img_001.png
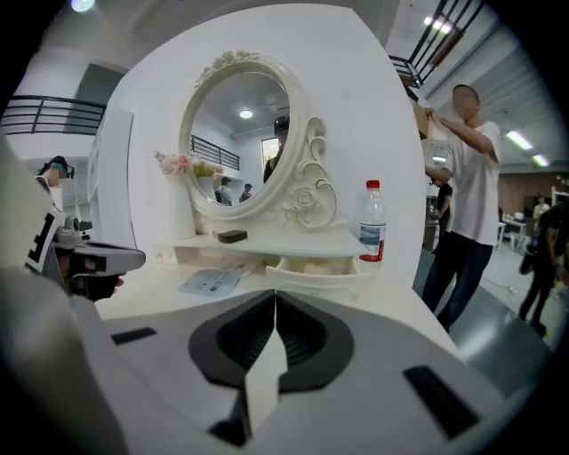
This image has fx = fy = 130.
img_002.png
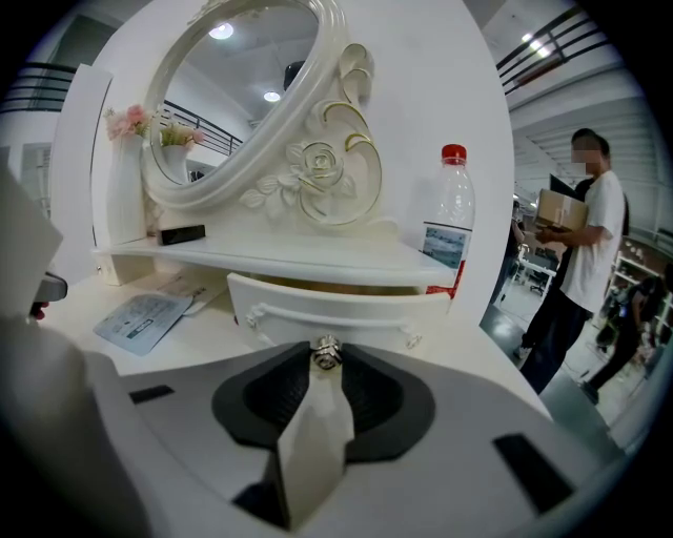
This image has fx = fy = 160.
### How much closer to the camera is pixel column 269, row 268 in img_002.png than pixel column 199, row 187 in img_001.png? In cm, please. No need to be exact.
38 cm.

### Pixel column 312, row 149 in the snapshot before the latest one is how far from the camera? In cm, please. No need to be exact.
32 cm.

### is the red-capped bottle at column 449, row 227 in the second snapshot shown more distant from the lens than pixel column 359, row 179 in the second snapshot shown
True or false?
False.

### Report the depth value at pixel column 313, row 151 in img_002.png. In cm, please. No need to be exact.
18 cm.

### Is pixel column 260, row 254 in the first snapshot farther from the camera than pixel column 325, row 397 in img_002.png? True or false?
True.

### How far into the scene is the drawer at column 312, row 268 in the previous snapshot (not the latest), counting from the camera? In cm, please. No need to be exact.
26 cm.

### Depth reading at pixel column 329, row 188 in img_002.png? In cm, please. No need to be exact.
20 cm.

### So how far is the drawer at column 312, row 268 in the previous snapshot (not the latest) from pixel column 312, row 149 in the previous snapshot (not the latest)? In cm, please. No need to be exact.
30 cm.

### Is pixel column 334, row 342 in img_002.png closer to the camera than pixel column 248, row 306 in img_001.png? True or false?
False.

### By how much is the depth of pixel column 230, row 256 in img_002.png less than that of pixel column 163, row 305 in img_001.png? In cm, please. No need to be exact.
10 cm.

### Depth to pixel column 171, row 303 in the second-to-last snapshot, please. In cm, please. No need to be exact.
22 cm.

